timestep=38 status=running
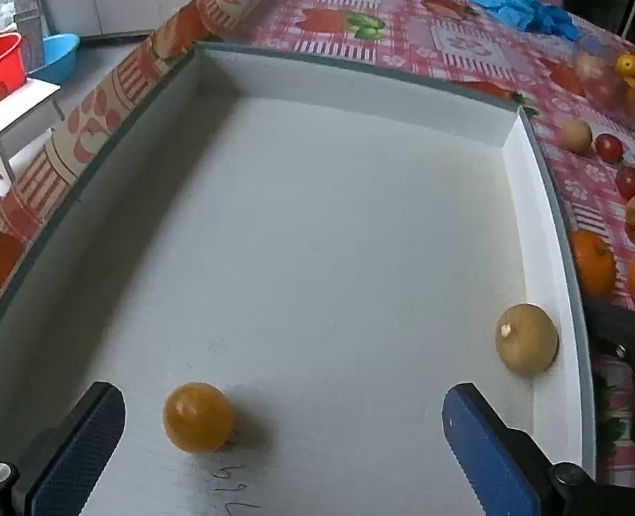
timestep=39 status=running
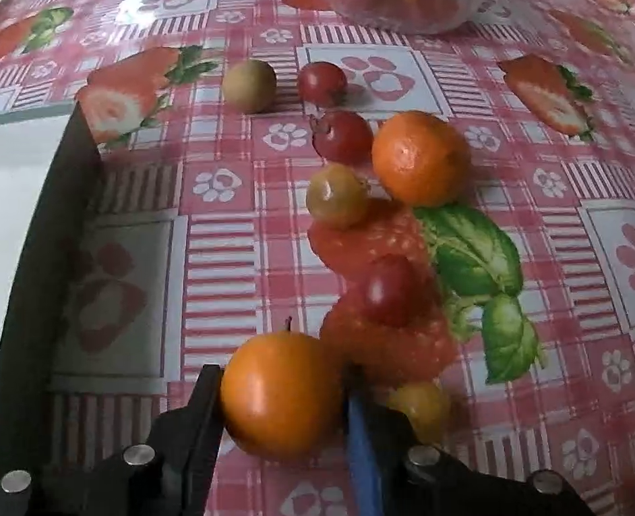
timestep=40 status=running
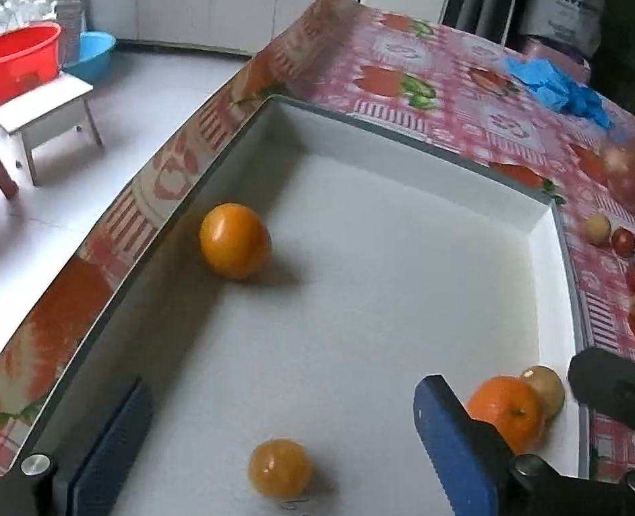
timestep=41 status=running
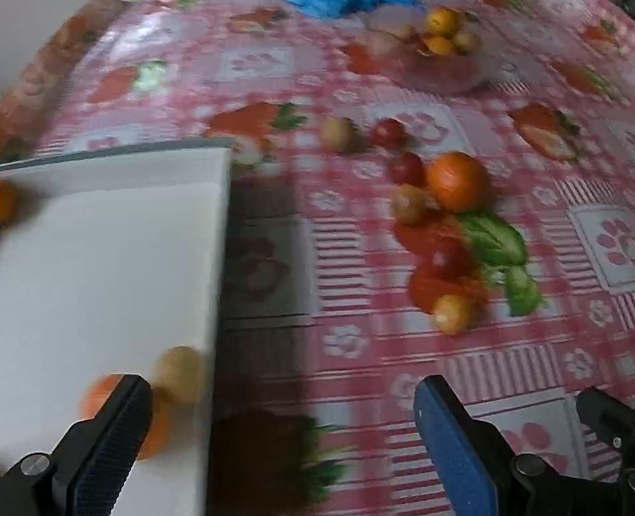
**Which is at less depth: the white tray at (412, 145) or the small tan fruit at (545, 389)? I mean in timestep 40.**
The small tan fruit.

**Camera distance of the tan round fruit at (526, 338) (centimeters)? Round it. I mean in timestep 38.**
14 cm.

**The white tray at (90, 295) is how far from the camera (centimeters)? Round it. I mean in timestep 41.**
21 cm.

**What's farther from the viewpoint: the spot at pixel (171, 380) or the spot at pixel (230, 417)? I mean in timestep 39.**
The spot at pixel (171, 380).

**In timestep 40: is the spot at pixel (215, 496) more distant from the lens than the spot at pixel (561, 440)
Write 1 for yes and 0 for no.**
0

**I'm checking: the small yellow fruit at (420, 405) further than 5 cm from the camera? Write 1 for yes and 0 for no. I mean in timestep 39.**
1

